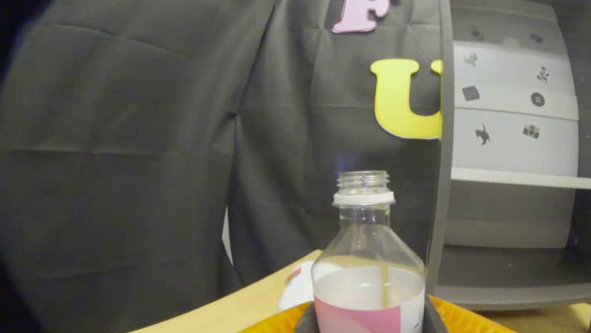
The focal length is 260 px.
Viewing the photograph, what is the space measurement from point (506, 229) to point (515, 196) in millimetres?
97

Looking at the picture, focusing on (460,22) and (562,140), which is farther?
(460,22)

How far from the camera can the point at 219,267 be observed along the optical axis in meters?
1.014

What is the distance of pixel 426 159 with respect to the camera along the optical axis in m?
0.709

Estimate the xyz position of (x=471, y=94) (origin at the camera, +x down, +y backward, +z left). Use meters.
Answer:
(-0.215, -0.516, -0.425)

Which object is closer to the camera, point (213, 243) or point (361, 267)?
point (361, 267)

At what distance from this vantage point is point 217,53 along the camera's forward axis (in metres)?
0.974

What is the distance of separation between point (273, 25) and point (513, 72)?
1047mm

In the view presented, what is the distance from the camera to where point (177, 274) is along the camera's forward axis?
0.839 m

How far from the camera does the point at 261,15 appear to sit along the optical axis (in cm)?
111.3

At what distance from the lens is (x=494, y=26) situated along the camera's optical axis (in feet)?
1.582

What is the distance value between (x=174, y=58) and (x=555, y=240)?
1.362m

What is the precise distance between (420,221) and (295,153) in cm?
51.2

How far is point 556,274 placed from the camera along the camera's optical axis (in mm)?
254

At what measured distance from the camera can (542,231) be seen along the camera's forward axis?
15.52 inches

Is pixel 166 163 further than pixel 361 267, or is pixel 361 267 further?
pixel 166 163

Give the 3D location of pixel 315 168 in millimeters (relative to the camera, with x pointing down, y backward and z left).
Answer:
(8, -906, -69)
